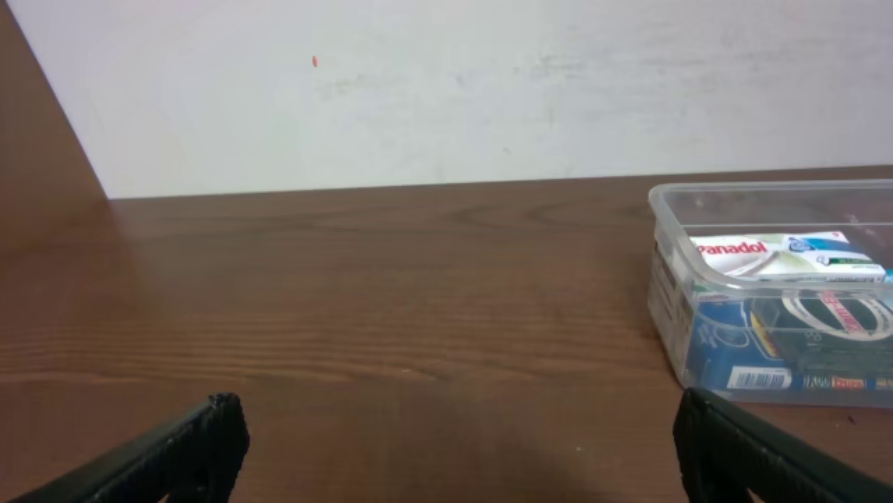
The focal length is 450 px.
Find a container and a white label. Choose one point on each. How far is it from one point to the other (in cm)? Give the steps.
Container: at (776, 326), depth ≈ 25.5 cm
White label: at (751, 377), depth ≈ 27.9 cm
Difference across the image ≈ 3.6 cm
Depth difference = 27.9 - 25.5 = 2.4 cm
Straight-line distance = √(difference across the image² + depth difference²) = √(3.6² + 2.4²) = 4.3 cm
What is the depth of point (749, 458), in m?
0.071
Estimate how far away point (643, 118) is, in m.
0.562
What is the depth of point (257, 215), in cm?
58.4
